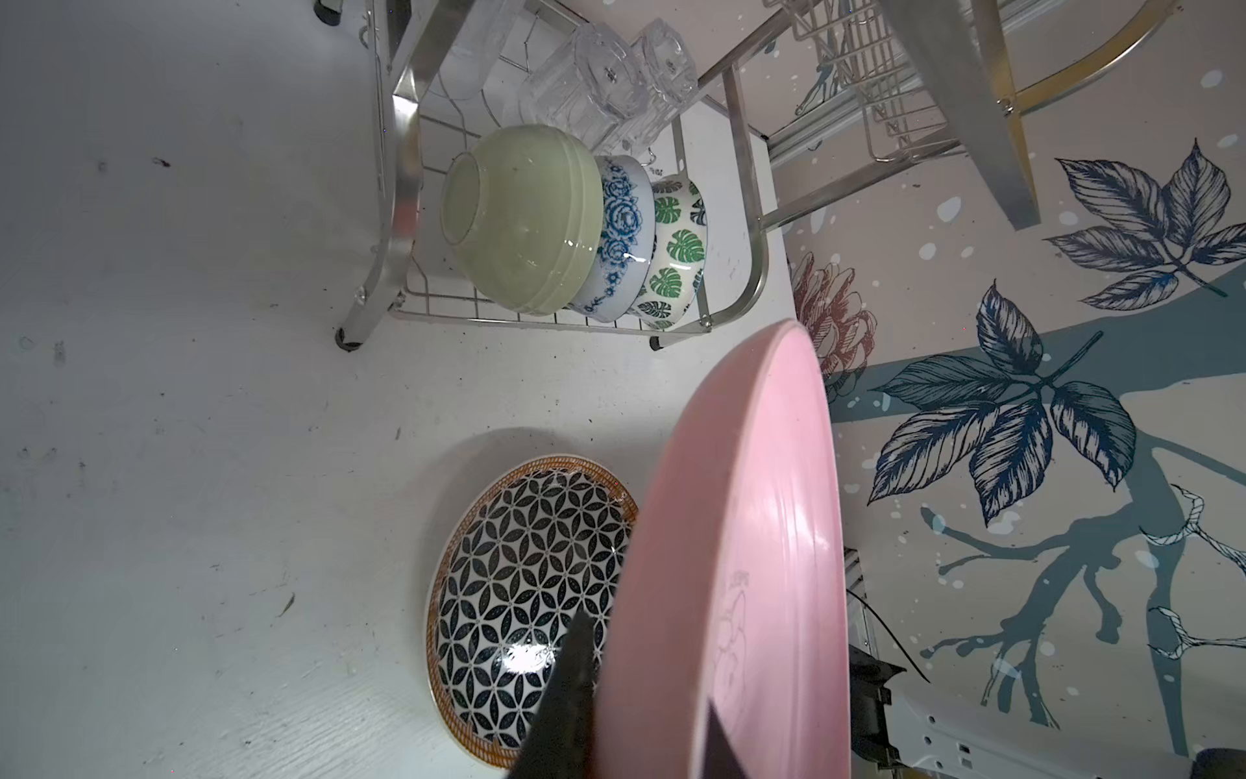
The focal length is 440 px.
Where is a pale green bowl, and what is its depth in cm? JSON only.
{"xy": [521, 196], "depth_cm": 24.5}
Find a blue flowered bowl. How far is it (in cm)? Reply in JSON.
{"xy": [603, 298], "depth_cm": 30.8}
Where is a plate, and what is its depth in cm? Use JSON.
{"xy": [534, 553], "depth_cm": 33.9}
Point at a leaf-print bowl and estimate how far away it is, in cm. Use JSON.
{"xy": [681, 234], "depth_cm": 32.6}
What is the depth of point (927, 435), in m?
0.706
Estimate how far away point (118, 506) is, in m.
0.218
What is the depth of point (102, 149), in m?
0.233
